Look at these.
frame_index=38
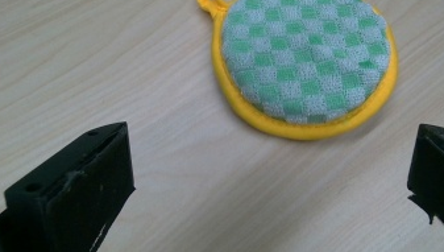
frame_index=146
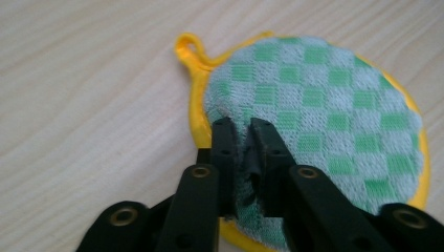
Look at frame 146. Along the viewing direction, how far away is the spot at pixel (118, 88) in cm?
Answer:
14.1 centimetres
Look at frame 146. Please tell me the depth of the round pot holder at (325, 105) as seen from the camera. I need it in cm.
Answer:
11.2 centimetres
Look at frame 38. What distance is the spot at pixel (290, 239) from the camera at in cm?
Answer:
16.7 centimetres
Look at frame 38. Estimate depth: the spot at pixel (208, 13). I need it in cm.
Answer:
22.1 centimetres
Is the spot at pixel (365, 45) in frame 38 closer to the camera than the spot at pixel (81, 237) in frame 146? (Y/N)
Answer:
N
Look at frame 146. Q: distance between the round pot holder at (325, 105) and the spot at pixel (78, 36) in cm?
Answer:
16.0 centimetres
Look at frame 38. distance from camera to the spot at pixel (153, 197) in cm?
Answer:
18.0 centimetres
